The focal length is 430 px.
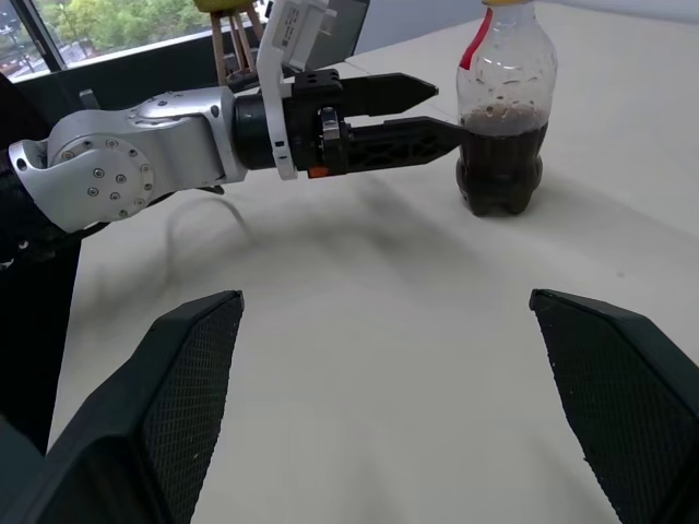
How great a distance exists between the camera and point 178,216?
390mm

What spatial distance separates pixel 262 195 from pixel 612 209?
0.27m

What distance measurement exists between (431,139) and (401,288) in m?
0.09

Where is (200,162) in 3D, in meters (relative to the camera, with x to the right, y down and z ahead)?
(-0.090, -0.062, 0.271)

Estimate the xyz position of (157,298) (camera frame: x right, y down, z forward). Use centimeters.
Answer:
(-13.4, 2.7, 31.0)

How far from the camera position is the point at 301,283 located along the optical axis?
0.29m

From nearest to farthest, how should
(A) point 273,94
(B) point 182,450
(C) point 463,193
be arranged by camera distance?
(B) point 182,450
(A) point 273,94
(C) point 463,193

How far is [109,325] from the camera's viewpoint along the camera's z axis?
0.979ft

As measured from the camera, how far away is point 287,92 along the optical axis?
25.0 cm

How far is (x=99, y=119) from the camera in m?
0.26

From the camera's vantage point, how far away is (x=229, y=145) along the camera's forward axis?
267 mm

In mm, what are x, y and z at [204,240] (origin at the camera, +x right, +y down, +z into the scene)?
(-114, -17, 353)

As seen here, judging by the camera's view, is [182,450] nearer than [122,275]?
Yes

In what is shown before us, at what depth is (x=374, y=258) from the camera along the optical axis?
0.967 feet

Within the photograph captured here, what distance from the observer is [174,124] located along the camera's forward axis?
0.832ft

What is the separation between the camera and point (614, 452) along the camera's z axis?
7.3 centimetres

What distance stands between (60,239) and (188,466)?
26.3 centimetres

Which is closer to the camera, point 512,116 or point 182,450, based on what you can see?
point 182,450

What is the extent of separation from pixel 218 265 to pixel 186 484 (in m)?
0.27

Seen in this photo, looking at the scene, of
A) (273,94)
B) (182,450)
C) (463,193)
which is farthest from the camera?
(463,193)

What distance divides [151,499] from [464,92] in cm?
27.6

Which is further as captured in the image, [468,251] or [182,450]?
[468,251]

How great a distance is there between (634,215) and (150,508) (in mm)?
310
